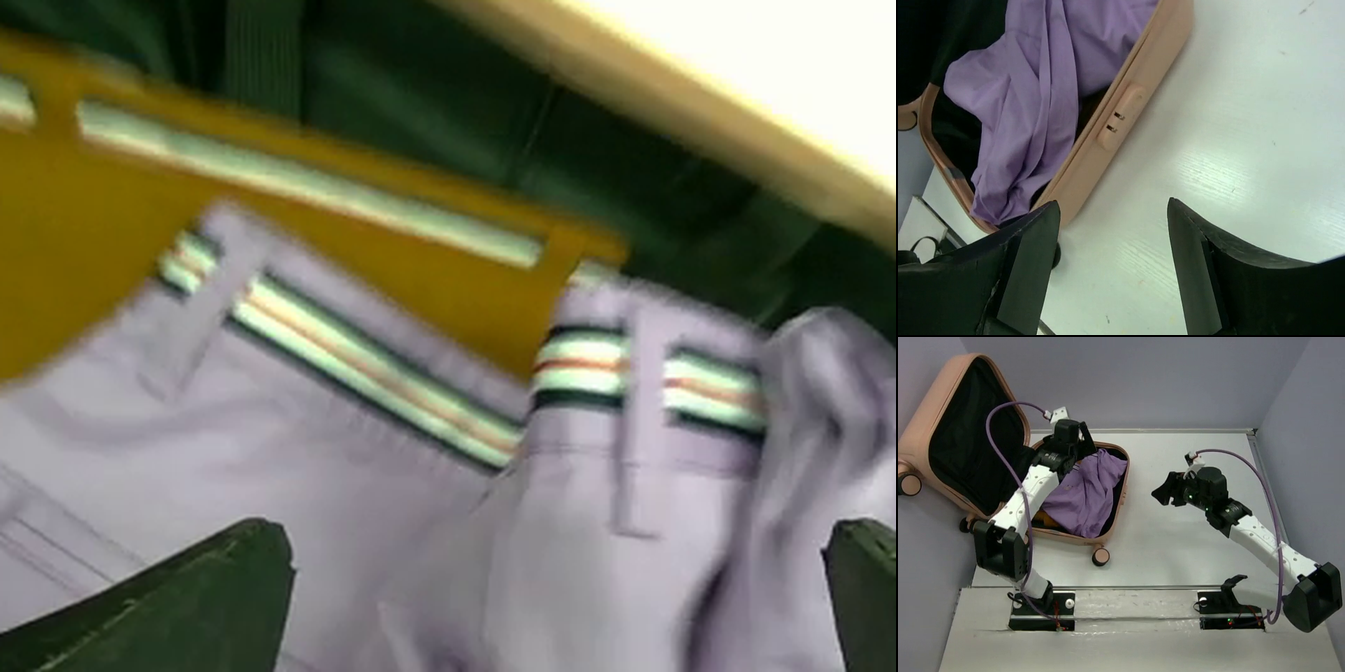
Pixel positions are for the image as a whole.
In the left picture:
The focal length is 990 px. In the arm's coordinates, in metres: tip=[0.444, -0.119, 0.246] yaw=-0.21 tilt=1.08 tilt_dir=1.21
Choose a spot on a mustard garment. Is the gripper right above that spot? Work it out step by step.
Mustard garment: pixel (9, 217)
Spot straight below the gripper: (470, 564)
Offset right in the picture ≈ -0.129 m
Offset up in the picture ≈ 0.104 m
Picture right, in the arm's axes = (cos(yaw), sin(yaw)) = (cos(-0.21), sin(-0.21)) = (0.978, -0.208)
Picture up, in the arm's axes = (-sin(yaw), cos(yaw)) = (0.208, 0.978)
Move = offset right * picture right + offset up * picture up = -0.129 * (0.978, -0.208) + 0.104 * (0.208, 0.978) = (-0.105, 0.129) m
New position = tip + move = (0.444, -0.119) + (-0.105, 0.129) = (0.339, 0.010) m
Distance to move = sqrt((-0.105)^2 + 0.129^2) = 0.166 m
Lined up (within 0.02 m)? 0.166 >= 0.02, so no
